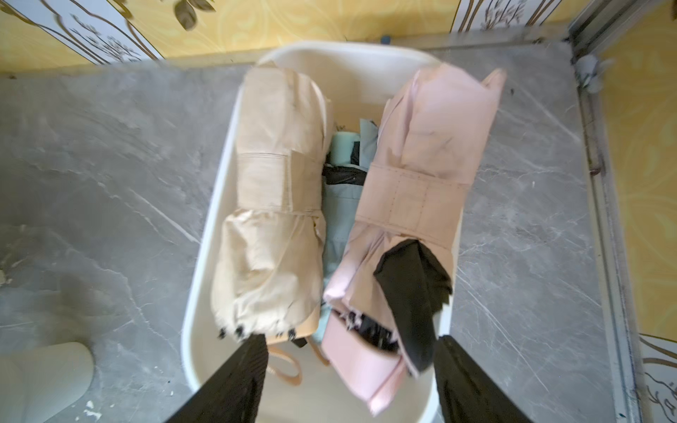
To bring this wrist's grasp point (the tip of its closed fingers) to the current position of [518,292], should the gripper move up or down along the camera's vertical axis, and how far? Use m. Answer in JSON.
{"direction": "down", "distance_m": 0.033}

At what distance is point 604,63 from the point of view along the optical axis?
0.31m

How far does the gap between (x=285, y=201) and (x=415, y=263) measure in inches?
3.09

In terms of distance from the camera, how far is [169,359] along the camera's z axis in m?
0.29

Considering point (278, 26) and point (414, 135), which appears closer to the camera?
point (414, 135)

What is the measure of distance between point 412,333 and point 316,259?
78mm

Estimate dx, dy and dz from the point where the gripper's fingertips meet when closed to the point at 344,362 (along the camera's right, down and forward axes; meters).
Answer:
(-0.001, 0.027, 0.037)

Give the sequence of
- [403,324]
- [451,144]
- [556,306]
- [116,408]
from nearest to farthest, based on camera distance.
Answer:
[403,324], [451,144], [556,306], [116,408]

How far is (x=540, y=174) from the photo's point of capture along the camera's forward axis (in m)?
0.28

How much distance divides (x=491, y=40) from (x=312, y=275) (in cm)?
37.6

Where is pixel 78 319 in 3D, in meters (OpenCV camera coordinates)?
(-0.351, 0.130, 0.311)

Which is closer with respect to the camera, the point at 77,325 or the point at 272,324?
the point at 272,324

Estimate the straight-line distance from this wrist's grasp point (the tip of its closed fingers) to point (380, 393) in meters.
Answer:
0.05

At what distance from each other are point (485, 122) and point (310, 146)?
100mm

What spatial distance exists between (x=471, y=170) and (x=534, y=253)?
0.699ft

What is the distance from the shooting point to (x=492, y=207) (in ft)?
0.93

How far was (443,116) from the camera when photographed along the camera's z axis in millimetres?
129

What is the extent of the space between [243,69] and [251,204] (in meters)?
0.29

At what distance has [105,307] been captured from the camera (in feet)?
1.02

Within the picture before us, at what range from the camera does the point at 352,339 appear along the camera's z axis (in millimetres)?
131

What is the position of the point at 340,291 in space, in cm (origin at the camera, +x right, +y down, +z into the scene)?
(-0.3, 4.3, 14.0)

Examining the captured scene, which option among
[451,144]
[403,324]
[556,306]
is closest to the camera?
[403,324]

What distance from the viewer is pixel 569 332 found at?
258 mm

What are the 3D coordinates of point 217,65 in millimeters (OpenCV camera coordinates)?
(-190, -204, 351)

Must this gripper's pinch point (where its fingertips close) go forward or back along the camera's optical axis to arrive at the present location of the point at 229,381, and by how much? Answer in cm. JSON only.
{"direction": "back", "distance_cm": 2.5}

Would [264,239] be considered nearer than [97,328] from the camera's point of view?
Yes

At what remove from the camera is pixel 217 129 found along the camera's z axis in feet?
1.09
